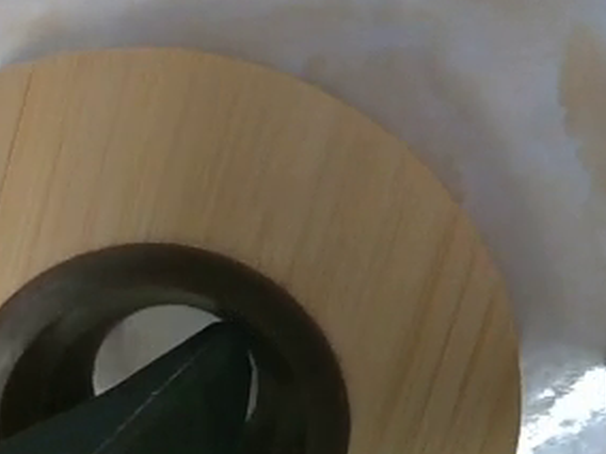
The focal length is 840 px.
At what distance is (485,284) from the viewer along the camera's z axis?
13.0 cm

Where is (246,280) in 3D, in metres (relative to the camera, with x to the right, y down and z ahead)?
(-0.009, 0.009, 0.135)

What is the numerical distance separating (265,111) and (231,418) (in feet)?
0.165

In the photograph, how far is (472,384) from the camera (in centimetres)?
13.3

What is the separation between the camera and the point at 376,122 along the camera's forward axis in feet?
0.463

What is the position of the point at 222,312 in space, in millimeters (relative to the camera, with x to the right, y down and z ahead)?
(-12, 14, 138)

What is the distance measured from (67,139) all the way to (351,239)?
0.154 ft

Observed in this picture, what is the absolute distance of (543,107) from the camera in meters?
0.133

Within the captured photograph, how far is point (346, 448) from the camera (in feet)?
0.453

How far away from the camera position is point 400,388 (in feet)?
0.444

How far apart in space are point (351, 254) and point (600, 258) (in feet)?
0.145

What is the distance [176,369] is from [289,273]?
0.024m

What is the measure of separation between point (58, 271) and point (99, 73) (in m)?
0.032

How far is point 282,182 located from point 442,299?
3.1 centimetres

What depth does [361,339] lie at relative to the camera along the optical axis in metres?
0.135

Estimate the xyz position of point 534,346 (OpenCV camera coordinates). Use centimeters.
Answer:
(4.2, 2.2, 14.8)

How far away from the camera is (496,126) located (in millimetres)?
137

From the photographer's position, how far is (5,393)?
14.3 cm
